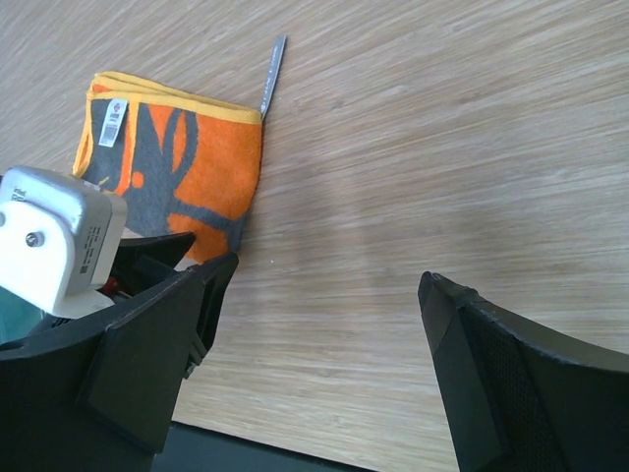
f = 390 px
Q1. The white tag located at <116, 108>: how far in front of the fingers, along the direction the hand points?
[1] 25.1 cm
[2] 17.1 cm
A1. [1] 25.1 cm

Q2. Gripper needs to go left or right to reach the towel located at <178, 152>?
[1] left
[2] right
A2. [1] left

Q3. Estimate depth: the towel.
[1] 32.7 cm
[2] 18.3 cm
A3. [1] 32.7 cm

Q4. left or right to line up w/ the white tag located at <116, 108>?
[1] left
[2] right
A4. [1] left

